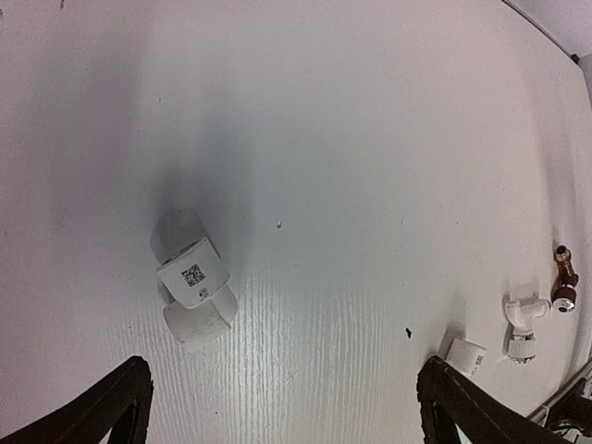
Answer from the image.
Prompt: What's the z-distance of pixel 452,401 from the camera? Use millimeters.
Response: It's roughly 70mm from the lens.

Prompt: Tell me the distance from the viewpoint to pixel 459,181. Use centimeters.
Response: The camera is 28.5cm from pixel 459,181.

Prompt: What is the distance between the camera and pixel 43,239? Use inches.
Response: 6.8in, roughly.

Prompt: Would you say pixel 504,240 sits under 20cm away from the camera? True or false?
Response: false

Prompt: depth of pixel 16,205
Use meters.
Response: 0.164m or so.

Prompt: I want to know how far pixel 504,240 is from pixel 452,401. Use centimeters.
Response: Close to 31.9cm.

